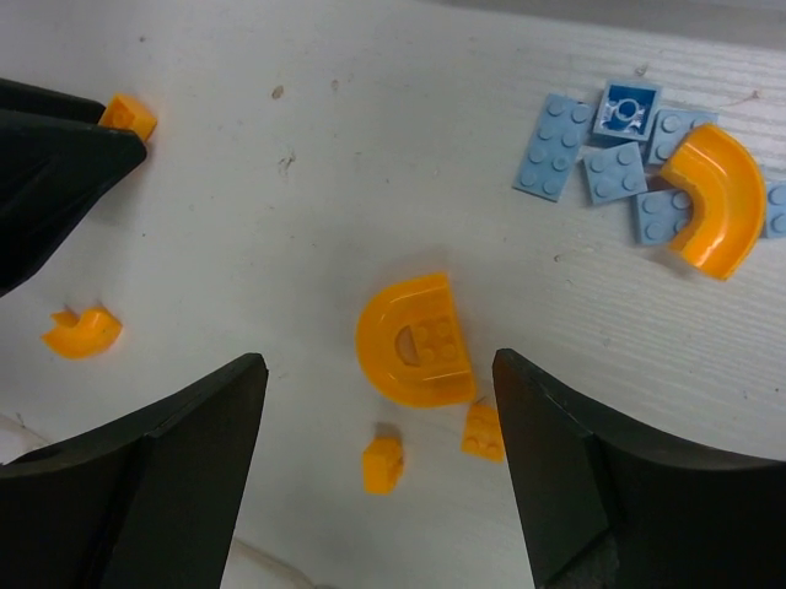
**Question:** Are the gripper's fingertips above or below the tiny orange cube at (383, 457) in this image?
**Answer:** Above.

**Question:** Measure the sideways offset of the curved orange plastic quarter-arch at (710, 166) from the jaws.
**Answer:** 9.3 cm right.

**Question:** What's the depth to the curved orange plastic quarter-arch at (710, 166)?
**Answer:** Approx. 13.4 cm.

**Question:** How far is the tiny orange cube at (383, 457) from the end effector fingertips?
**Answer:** Approx. 5.4 cm.

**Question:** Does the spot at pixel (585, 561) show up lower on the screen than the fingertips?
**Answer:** Yes.

